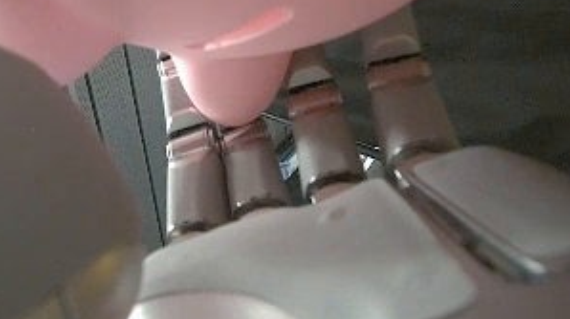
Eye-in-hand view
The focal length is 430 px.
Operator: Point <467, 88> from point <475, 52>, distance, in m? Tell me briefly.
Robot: The vector from point <467, 88> to point <475, 52> has a length of 0.048 metres.
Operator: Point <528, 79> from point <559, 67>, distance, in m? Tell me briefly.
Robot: The vector from point <528, 79> to point <559, 67> has a length of 0.033 metres.
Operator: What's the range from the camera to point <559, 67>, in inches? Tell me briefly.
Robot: From the lens, point <559, 67> is about 24.3 inches away.
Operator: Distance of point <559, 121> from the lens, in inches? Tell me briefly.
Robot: Along the camera's viewing axis, point <559, 121> is 25.3 inches out.
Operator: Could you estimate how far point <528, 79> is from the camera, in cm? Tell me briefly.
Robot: From the lens, point <528, 79> is about 63.3 centimetres away.
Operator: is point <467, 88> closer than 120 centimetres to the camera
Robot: yes
